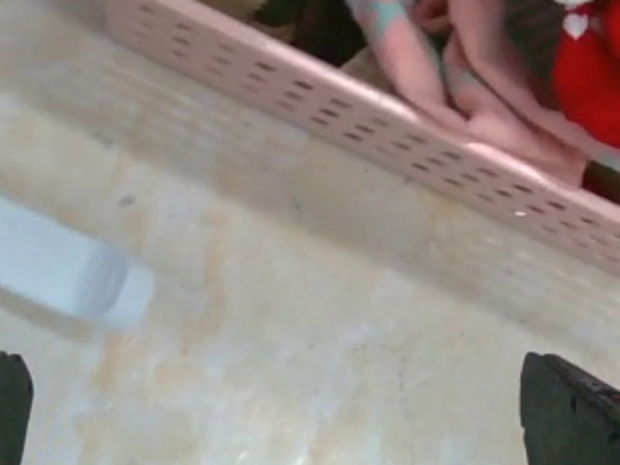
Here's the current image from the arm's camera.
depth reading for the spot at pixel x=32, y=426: 12.6 inches.
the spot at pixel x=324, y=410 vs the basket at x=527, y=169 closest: The basket at x=527, y=169.
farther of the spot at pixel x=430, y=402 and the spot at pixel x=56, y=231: The spot at pixel x=430, y=402.
